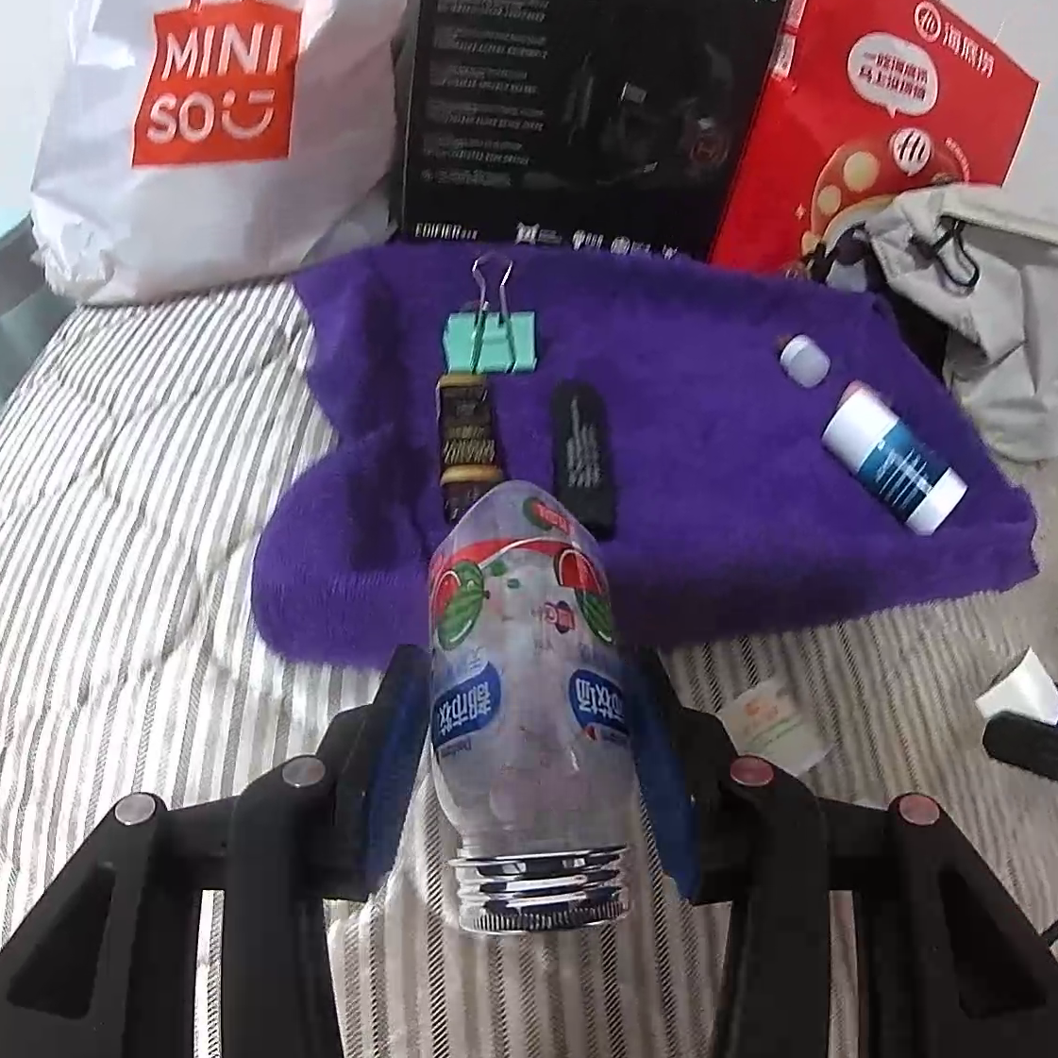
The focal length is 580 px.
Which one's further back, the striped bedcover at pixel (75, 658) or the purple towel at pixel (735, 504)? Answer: The purple towel is further away.
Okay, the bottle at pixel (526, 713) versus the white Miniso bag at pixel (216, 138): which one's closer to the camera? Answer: Going with the bottle.
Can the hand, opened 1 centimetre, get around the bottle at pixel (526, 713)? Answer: no
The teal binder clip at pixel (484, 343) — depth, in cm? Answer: About 26.0 centimetres.
